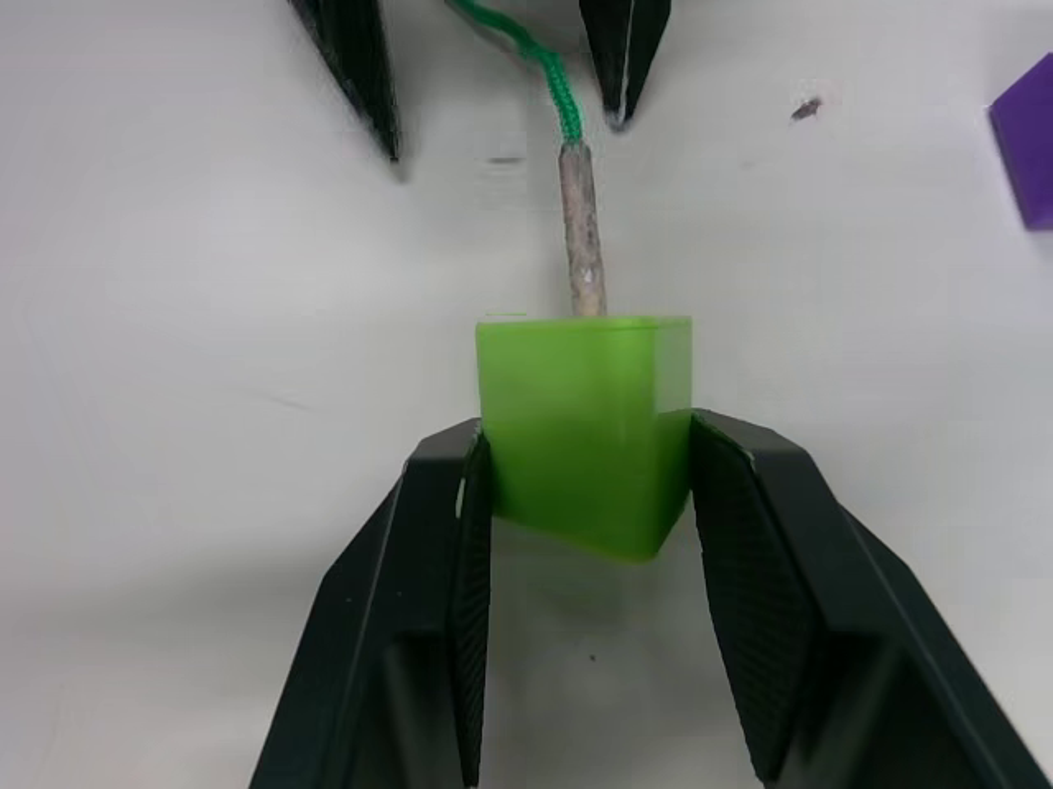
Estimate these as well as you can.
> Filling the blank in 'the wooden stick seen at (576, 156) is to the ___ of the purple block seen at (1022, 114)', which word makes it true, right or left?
left
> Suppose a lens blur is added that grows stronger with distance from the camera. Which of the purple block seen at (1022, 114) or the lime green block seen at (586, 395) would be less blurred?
the lime green block
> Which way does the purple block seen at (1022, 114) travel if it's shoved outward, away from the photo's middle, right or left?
right
